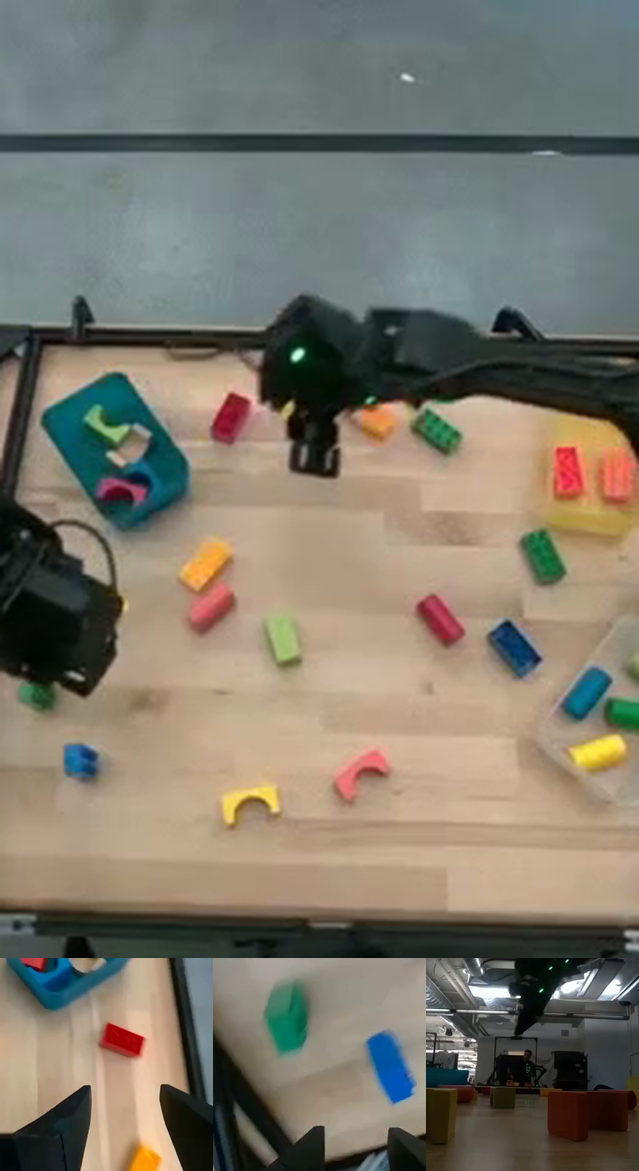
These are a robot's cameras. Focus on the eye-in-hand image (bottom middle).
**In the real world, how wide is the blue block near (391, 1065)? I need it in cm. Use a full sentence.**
The estimated width of the blue block near (391, 1065) is 2.5 centimeters.

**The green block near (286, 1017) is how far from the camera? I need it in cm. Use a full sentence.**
The distance from the camera to the green block near (286, 1017) is 18.8 centimeters.

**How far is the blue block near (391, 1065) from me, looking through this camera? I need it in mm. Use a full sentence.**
The range from the camera to the blue block near (391, 1065) is 222 millimeters.

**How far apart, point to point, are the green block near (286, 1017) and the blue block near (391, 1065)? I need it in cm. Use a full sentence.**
The straight-line distance between the green block near (286, 1017) and the blue block near (391, 1065) is 9.2 centimeters.

